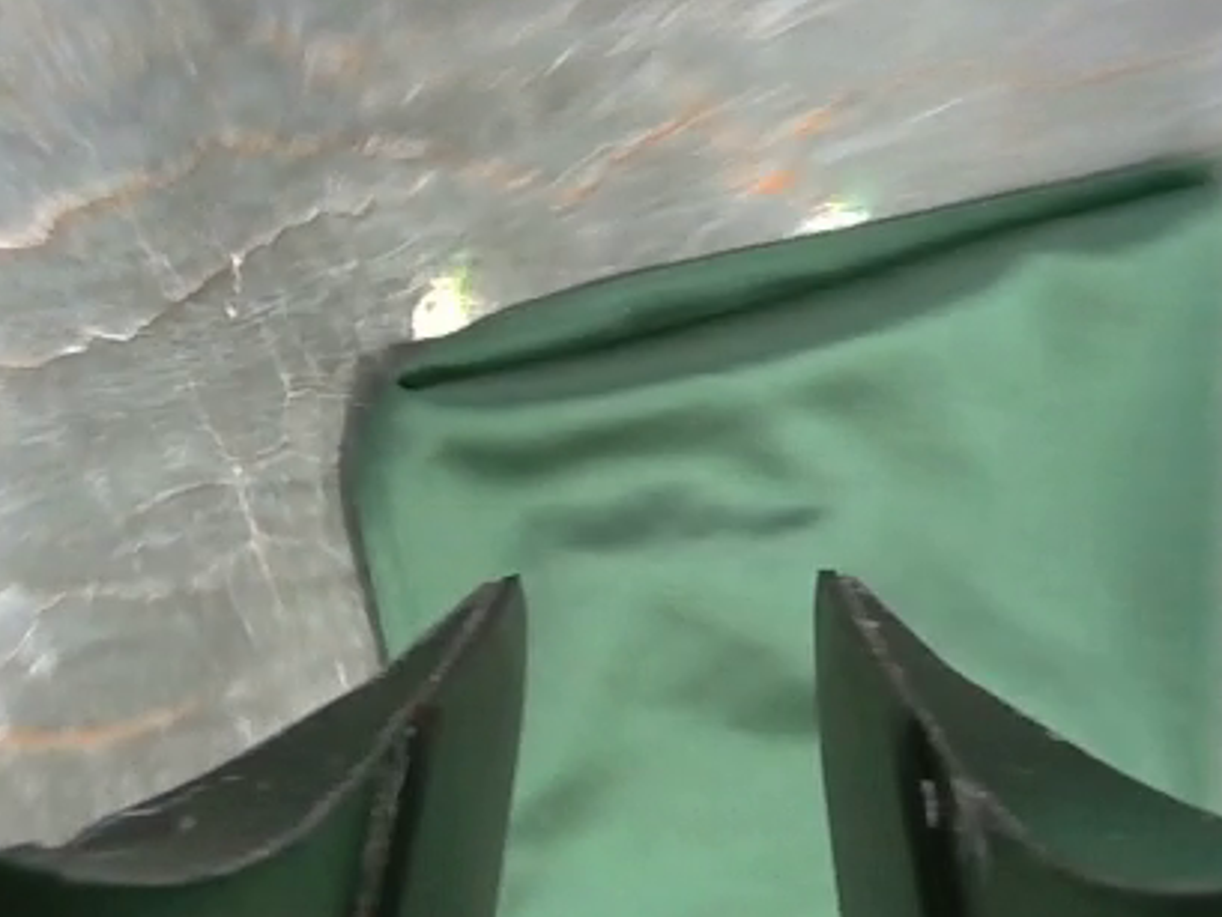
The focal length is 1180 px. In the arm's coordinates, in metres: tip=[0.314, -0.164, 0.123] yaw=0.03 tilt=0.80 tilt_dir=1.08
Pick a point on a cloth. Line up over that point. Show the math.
Cloth: at (951, 404)
Going straight down, the gripper lands at: (431, 452)
Error right in the image ≈ 0.139 m
Error up in the image ≈ -0.001 m
Image right, in the arm's axes = (cos(yaw), sin(yaw)) = (cos(0.03), sin(0.03)) = (1.000, 0.030)
Image up, in the arm's axes = (-sin(yaw), cos(yaw)) = (-0.030, 1.000)
Move = error right × image right + error up × image up = 0.139 × (1.000, 0.030) + (-0.001) × (-0.030, 1.000) = (0.139, 0.003) m
Goal = tip + move = (0.314, -0.164) + (0.139, 0.003) = (0.453, -0.161) m
Distance to move = √(0.139² + 0.003²) = 0.139 m
Lined up before moving (within 0.02 m)? 0.139 ≥ 0.02, so no
